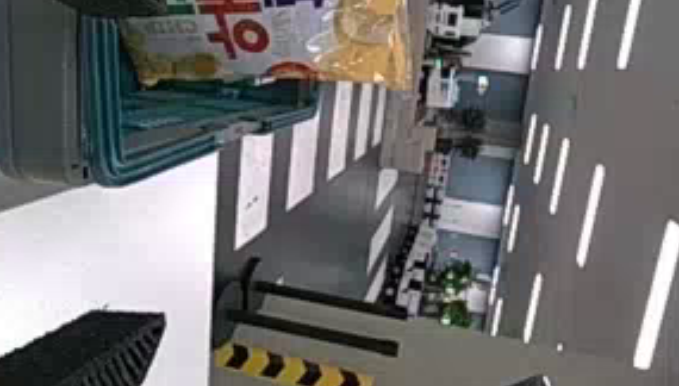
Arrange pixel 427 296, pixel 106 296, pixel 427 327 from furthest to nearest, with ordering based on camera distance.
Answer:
1. pixel 427 296
2. pixel 427 327
3. pixel 106 296

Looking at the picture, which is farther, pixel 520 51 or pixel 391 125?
pixel 520 51

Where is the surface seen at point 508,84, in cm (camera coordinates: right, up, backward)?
(398.7, 256.0, -1190.2)

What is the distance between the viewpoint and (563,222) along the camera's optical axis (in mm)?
7503

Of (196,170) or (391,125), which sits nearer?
(196,170)

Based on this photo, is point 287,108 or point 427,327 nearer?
point 287,108

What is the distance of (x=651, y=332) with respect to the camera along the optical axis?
152.76 inches

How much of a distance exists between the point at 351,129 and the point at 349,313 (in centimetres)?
201.3

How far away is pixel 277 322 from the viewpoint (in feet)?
8.304

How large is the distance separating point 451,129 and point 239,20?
12.436 m

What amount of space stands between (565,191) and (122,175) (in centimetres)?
826.5

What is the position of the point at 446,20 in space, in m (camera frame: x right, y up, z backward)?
(1.831, 2.954, -8.600)

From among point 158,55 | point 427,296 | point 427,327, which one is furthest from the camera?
point 427,296

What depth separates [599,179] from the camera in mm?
5940

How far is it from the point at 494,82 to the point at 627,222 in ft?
25.609

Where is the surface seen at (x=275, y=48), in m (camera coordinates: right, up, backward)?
(-0.049, 0.111, -0.394)

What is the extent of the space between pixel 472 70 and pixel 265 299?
10240 mm

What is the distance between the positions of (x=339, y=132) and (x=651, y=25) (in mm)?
3336

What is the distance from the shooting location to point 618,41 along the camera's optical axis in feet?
19.651

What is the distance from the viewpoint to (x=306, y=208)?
3774mm

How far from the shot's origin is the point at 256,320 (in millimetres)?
2551

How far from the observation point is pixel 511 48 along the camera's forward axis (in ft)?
38.686

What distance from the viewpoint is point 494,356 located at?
2874 millimetres
